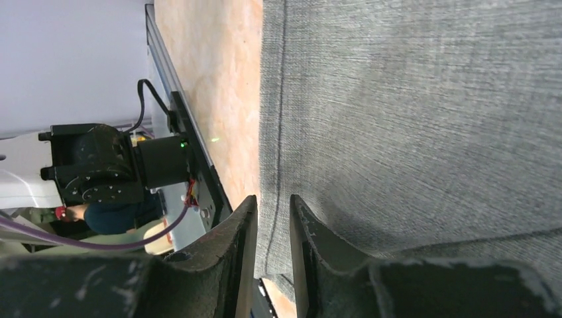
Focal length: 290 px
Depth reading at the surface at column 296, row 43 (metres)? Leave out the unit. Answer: 0.136
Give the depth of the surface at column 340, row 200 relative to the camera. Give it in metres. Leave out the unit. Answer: 0.132
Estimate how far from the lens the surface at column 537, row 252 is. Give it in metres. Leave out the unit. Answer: 0.070
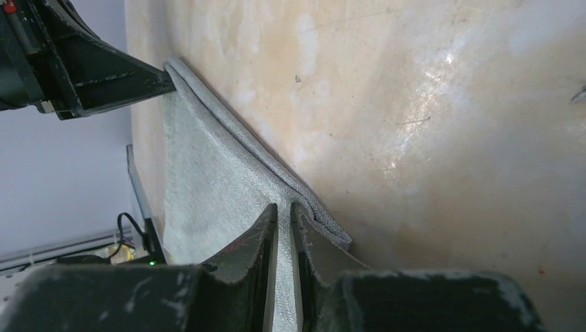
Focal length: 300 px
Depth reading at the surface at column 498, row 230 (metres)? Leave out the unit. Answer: 0.077
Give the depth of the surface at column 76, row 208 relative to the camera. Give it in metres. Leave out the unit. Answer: 0.702
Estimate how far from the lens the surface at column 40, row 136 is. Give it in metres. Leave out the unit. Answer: 0.563
